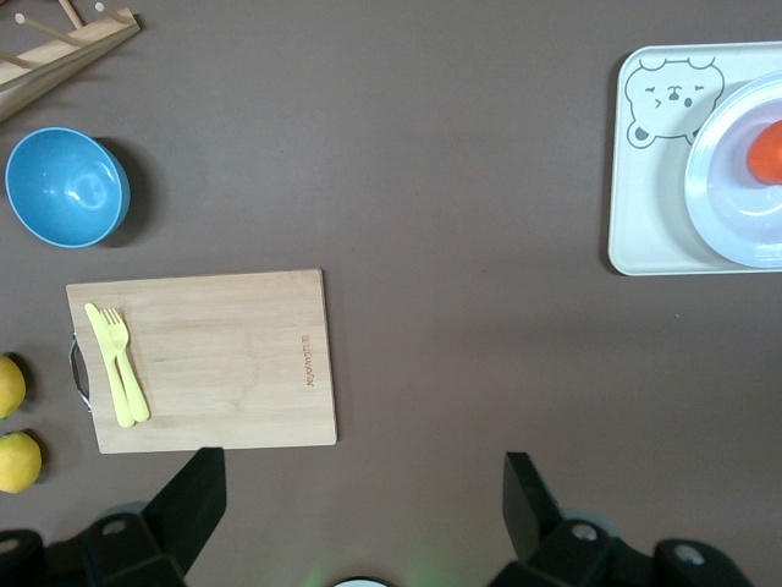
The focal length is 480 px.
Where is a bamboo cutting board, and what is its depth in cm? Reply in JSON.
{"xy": [229, 349], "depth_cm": 61.6}
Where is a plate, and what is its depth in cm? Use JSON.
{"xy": [734, 208], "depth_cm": 57.8}
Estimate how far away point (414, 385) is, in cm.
63.5
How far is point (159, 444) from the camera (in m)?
0.651
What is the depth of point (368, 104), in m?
0.566
